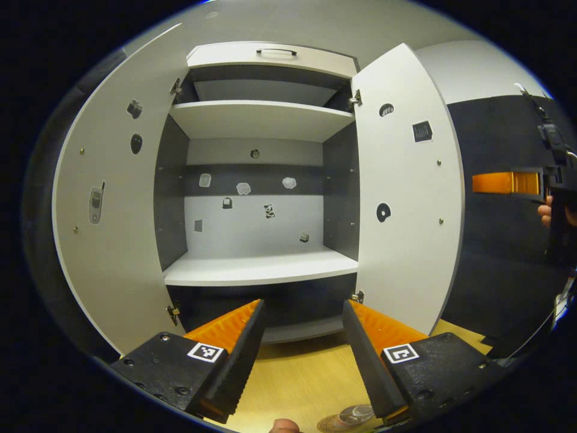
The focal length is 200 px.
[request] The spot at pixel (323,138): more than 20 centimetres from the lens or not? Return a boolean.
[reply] True
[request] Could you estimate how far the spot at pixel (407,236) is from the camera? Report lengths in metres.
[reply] 0.263 metres
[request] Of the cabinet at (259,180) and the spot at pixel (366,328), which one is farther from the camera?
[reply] The cabinet at (259,180)
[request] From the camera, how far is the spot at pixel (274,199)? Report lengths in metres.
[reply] 0.627 metres
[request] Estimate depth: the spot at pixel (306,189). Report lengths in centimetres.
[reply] 64.3 centimetres
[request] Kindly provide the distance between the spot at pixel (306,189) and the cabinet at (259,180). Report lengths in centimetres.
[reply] 16.1 centimetres
